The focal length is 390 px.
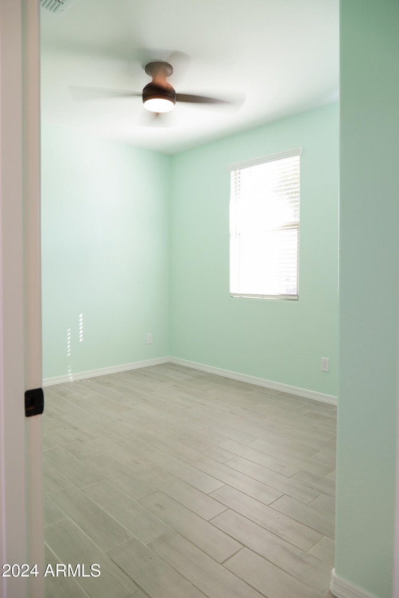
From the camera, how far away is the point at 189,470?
2.48m

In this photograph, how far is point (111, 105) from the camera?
364 cm

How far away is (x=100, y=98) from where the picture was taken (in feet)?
11.5

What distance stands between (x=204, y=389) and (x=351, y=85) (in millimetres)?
3352

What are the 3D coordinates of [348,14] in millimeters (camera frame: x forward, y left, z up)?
(1431, -541, 1034)

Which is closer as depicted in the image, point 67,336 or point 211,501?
point 211,501

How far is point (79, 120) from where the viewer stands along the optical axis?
411cm

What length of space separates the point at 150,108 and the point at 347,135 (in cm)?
213

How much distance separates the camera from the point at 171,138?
468cm

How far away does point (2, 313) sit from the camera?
0.83 m

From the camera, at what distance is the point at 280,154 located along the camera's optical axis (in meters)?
4.09

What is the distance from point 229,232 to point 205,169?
0.93 m

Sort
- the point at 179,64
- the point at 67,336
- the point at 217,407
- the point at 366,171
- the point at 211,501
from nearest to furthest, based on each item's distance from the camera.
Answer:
the point at 366,171 < the point at 211,501 < the point at 179,64 < the point at 217,407 < the point at 67,336

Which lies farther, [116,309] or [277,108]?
[116,309]

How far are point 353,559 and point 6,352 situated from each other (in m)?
1.46

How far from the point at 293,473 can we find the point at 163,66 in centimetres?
297

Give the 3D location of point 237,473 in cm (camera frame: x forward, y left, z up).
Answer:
(245, -23, -108)

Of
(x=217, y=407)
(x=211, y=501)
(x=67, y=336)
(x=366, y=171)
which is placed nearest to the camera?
(x=366, y=171)

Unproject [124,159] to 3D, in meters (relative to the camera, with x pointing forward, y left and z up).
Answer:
(4.97, 0.95, 1.76)

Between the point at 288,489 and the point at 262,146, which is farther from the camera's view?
the point at 262,146

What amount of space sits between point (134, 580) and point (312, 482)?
1.21 metres

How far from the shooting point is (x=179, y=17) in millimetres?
2406

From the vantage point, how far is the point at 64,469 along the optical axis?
2484 millimetres
